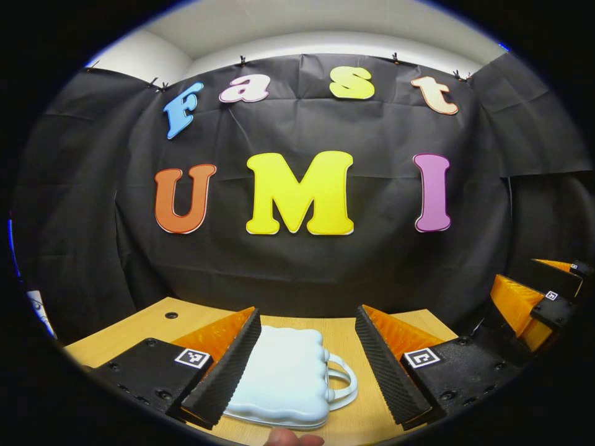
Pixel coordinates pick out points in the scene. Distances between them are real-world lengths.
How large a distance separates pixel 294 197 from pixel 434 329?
520 mm

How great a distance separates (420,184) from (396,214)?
12.8 cm

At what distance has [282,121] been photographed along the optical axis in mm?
509

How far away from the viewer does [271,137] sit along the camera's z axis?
0.511 m

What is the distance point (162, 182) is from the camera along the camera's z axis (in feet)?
1.791

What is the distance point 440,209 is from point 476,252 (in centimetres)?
23.5

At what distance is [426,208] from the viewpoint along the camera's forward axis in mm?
469

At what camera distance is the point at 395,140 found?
0.476 m

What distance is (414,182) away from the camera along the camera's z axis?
1.551ft

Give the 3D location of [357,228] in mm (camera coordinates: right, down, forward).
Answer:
(157, 18, 499)

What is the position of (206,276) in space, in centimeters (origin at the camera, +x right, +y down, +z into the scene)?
(-28.8, 18.7, 54.5)

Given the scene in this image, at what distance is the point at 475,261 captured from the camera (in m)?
0.443

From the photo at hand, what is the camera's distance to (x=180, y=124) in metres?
0.537

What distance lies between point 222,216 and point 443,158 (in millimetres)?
694

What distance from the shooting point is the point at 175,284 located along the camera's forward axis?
0.550 meters

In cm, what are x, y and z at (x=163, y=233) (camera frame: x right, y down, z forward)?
(-45.4, 4.0, 55.3)

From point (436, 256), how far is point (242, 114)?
2.586 ft

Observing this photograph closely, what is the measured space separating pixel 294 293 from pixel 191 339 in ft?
1.549
